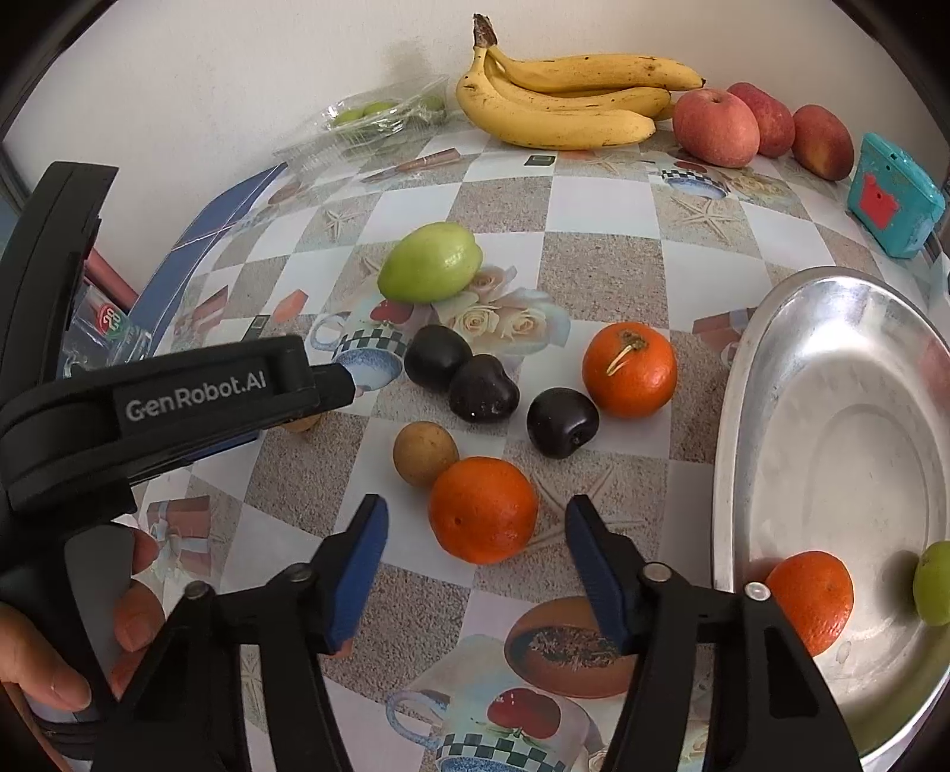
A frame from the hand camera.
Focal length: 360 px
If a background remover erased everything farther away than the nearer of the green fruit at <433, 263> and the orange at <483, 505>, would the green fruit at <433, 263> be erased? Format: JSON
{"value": "yes"}
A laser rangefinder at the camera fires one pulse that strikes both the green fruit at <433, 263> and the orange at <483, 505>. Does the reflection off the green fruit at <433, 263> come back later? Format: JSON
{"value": "yes"}
